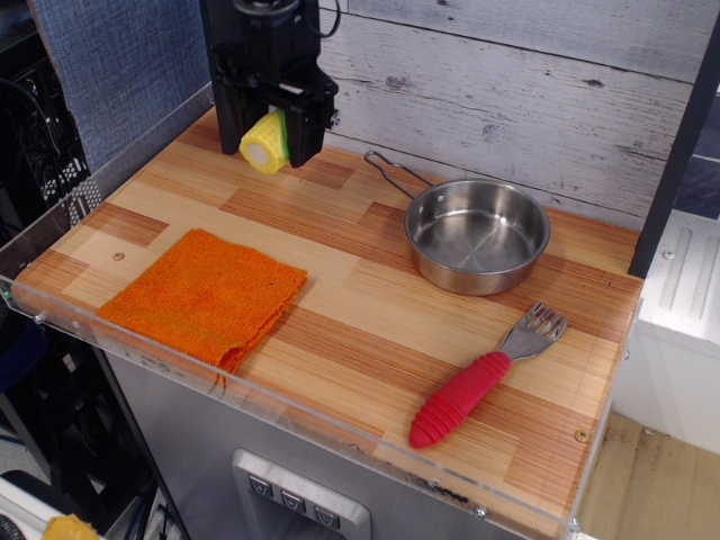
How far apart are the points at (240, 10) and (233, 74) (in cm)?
6.4
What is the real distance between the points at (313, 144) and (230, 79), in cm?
7.1
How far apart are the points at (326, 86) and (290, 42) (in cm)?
3.6
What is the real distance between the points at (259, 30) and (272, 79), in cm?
3.1
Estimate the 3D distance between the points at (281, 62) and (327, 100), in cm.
3.8
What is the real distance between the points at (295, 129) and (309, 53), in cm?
5.2
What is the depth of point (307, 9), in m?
0.430
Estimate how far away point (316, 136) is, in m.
0.478
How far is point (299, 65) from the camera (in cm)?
44.6
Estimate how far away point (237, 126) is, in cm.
48.8
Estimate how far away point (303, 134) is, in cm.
45.0
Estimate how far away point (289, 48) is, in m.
0.433
